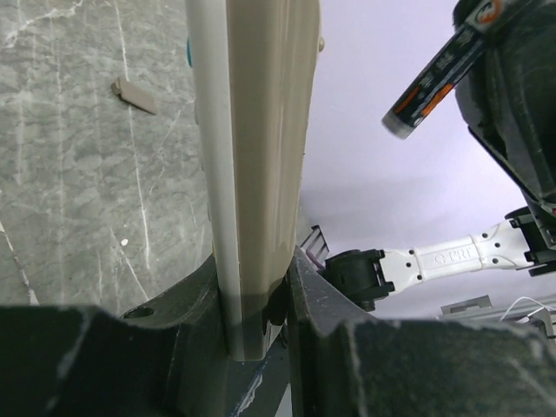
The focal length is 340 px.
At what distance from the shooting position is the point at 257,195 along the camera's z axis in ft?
0.22

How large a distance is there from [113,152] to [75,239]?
0.10m

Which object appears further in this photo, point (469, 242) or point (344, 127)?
point (344, 127)

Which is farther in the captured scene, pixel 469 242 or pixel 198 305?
pixel 469 242

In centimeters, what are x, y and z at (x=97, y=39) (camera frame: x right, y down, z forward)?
(-18.1, -17.3, 34.0)

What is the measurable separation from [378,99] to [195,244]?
1.734 feet

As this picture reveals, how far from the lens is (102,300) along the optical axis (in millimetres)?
252

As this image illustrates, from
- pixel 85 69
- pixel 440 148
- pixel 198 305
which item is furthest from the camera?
pixel 440 148

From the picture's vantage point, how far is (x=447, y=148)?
0.69 m

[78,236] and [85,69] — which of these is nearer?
[78,236]

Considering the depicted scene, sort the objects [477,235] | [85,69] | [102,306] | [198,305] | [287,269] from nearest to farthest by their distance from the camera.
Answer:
[198,305] < [287,269] < [102,306] < [85,69] < [477,235]

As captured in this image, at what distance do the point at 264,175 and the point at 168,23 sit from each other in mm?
519

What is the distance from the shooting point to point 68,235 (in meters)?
0.24

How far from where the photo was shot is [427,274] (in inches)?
18.11

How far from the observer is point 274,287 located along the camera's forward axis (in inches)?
3.94

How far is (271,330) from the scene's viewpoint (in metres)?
0.12

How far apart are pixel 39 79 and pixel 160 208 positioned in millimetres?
145

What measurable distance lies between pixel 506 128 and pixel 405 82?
25.50 inches

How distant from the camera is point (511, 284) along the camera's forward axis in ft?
2.35

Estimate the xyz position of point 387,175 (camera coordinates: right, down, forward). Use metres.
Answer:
(0.242, -0.076, 0.740)

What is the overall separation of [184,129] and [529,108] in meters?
0.39

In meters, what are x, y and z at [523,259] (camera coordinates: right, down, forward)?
(0.321, 0.063, 0.437)

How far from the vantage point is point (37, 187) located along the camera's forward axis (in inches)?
9.28
